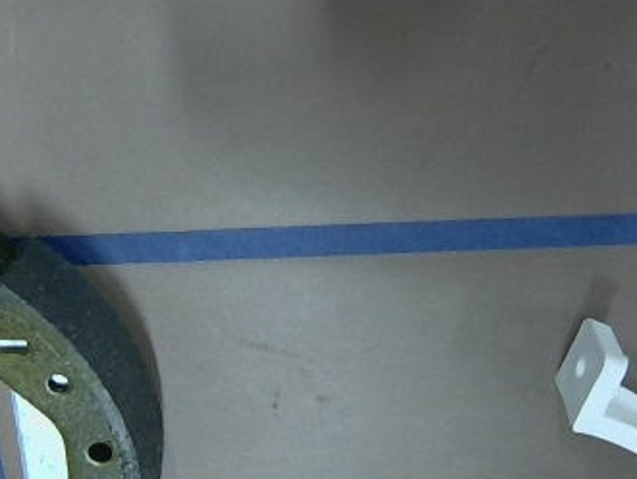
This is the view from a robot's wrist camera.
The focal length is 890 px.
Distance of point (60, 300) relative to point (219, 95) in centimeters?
Approx. 7.1 centimeters

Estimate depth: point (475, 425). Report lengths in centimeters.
Approx. 28.5 centimeters

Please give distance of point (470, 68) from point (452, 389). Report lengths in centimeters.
Approx. 10.0 centimeters

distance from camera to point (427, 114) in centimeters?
Approx. 24.6 centimeters

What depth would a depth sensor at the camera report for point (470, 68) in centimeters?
Approx. 24.1 centimeters

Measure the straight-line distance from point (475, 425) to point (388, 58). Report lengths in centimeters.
Approx. 12.1 centimeters

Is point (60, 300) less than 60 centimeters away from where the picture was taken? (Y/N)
Y

